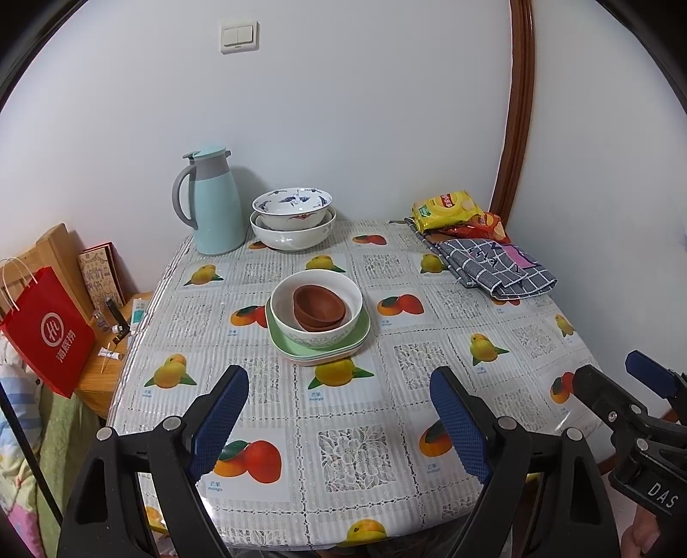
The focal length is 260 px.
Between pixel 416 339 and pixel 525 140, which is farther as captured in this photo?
pixel 525 140

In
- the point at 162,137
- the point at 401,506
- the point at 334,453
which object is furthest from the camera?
the point at 162,137

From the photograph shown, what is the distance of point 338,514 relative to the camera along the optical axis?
0.677ft

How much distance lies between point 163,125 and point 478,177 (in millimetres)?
929

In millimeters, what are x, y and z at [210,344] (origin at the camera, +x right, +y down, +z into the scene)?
(-199, 71, 370)

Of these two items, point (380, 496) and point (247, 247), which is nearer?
point (380, 496)

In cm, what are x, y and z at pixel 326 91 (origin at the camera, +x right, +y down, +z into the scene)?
(-3.2, -50.1, 49.3)

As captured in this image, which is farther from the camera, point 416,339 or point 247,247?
point 247,247

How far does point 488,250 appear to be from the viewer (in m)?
0.545

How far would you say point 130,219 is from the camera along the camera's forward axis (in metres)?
0.567

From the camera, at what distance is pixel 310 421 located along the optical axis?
0.291m

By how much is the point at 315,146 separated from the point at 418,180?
0.309 metres

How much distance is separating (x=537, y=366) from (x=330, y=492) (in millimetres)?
380

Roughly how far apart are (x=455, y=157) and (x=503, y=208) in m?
0.257

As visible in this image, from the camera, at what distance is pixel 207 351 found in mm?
357

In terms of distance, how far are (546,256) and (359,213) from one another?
23.10 inches

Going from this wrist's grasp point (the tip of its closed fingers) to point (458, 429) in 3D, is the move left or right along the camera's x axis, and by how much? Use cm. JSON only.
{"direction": "right", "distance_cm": 4.5}

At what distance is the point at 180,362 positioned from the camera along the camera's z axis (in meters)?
0.336

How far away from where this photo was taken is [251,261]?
0.538m

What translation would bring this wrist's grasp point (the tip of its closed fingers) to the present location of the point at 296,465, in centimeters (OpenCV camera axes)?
(-4.7, 14.9, 11.6)

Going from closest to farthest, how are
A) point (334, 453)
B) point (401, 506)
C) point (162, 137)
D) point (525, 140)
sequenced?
point (401, 506)
point (334, 453)
point (162, 137)
point (525, 140)

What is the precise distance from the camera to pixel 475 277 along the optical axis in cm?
46.9

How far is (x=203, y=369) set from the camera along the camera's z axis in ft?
1.093

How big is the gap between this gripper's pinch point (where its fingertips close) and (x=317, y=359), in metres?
0.206

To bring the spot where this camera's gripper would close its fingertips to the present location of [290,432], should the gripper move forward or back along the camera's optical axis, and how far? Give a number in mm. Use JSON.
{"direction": "forward", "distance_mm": 147}

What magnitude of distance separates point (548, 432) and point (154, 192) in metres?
0.986

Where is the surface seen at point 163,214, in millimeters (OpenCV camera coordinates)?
(-492, -235, 593)
